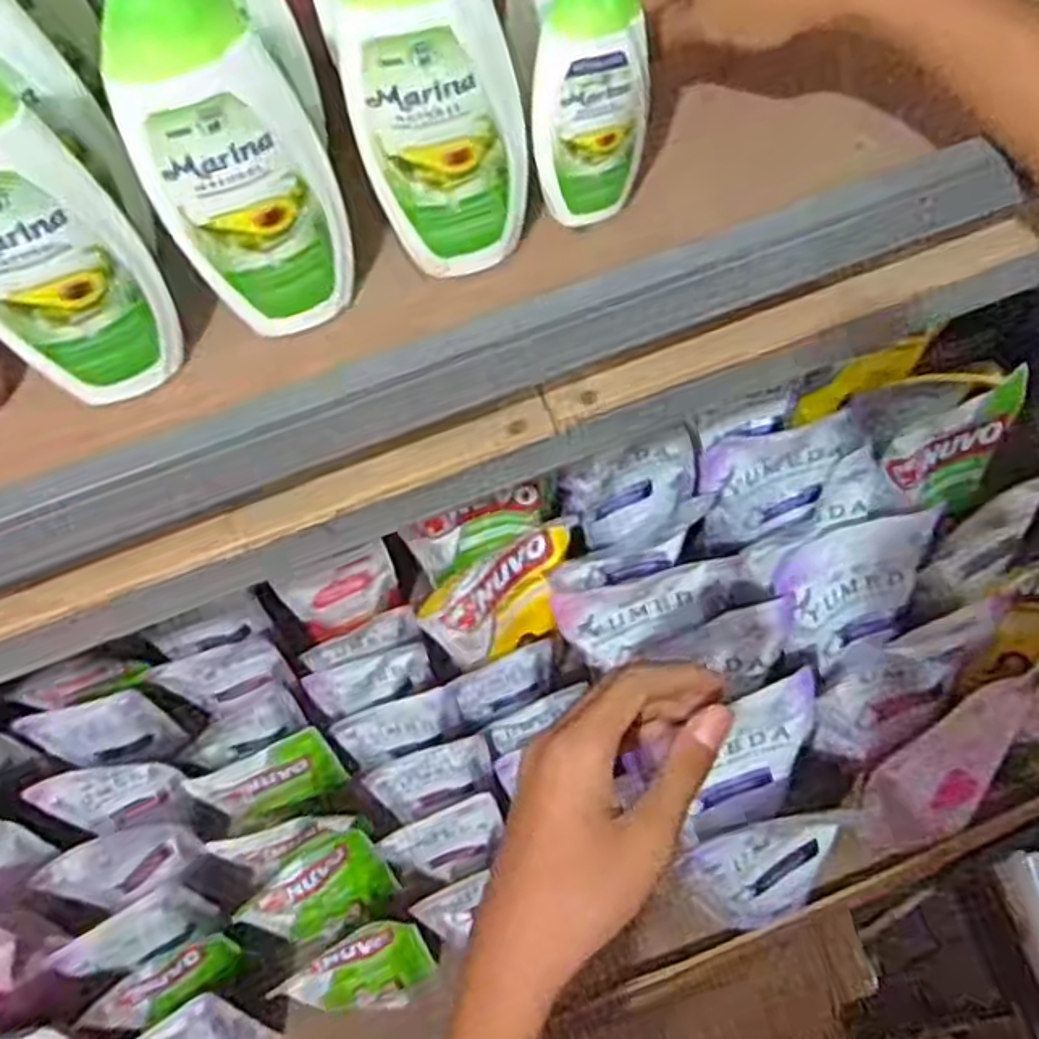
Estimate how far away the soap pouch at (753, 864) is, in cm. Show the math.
Edges: (679, 875), (850, 814)
Actual span ≈ 12.1 cm
Apparent span = sqrt((850 - 679)^2 + (875 - 814)^2) = 182 px
Focal length ≈ 1020 px
Depth = focal length * actual span / apparent span = 1020 * 12.1 / 182 = 67.8 cm
